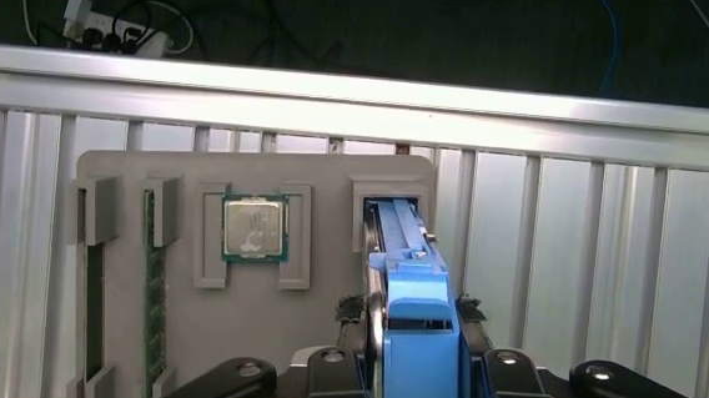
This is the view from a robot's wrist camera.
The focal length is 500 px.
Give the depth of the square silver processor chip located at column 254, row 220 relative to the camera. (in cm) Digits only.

27.4

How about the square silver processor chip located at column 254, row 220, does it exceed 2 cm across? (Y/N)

Y.

